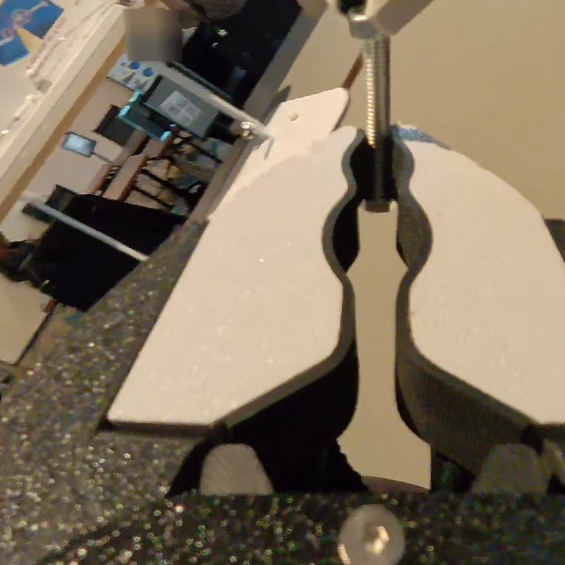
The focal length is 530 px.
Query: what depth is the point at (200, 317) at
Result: Approx. 8.3 centimetres.
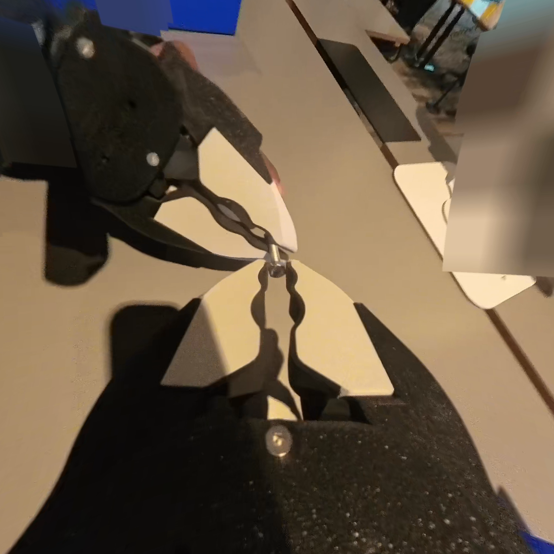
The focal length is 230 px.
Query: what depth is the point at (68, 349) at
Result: Approx. 15.4 centimetres.
